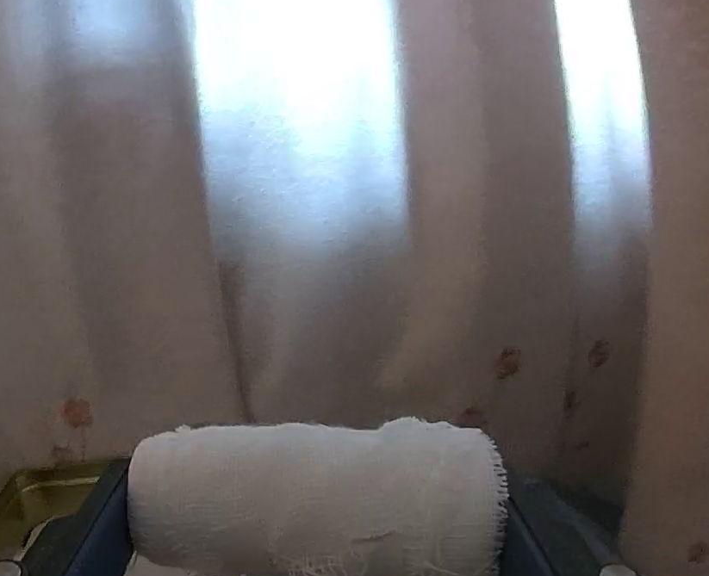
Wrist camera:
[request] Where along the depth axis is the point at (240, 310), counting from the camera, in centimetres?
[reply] 25.5 centimetres from the camera.
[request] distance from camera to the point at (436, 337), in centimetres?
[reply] Maybe 27.5 centimetres.
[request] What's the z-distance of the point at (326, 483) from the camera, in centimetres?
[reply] 9.7 centimetres from the camera.
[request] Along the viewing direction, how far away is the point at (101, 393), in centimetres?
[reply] Close to 25.5 centimetres.
